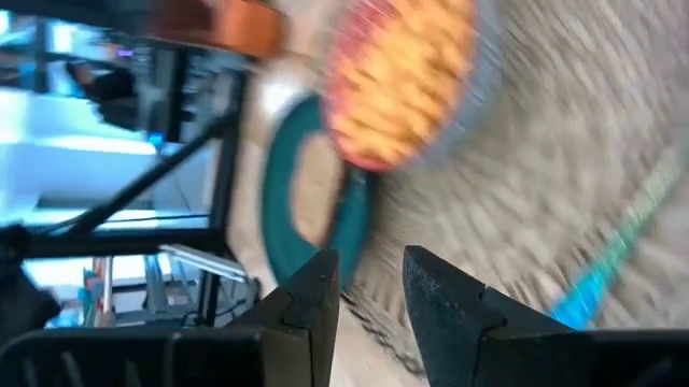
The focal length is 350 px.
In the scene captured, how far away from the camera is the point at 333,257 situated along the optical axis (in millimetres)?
94

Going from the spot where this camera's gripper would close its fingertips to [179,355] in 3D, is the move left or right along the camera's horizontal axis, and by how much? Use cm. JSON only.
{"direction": "left", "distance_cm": 2.7}

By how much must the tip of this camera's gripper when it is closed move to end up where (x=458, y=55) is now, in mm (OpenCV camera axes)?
(45, -86, 57)

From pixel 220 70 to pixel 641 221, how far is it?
24.98 inches

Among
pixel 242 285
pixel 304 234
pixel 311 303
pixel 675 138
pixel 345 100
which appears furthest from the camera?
pixel 242 285

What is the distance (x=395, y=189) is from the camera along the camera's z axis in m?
0.268

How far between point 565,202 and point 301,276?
0.149m

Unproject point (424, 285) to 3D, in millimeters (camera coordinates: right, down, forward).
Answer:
(21, 23, 89)

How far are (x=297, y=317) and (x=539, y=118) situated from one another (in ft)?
0.573

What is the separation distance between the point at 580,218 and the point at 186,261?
0.563m

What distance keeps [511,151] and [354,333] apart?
0.207m

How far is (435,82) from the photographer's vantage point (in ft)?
0.578

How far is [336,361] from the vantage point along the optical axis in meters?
0.337

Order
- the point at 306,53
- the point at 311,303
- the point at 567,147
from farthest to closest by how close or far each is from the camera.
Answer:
the point at 306,53, the point at 567,147, the point at 311,303

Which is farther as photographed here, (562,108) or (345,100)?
(345,100)

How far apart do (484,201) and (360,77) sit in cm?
11.1

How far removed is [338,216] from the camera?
0.320 m

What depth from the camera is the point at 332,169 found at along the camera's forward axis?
31.0 cm

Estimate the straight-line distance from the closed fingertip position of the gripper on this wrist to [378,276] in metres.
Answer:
0.182

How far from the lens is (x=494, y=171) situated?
0.659 ft

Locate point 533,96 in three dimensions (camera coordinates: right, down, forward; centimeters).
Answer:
(10.2, -5.3, 18.4)

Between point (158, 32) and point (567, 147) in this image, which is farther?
point (158, 32)

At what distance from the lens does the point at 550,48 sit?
17.8 cm

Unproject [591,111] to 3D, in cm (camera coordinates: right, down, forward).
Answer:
(11.7, -4.0, 16.2)

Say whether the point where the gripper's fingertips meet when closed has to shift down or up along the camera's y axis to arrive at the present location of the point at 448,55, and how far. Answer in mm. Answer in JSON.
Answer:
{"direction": "up", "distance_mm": 88}

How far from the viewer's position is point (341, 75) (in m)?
0.239

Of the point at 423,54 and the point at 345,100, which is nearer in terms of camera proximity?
the point at 423,54
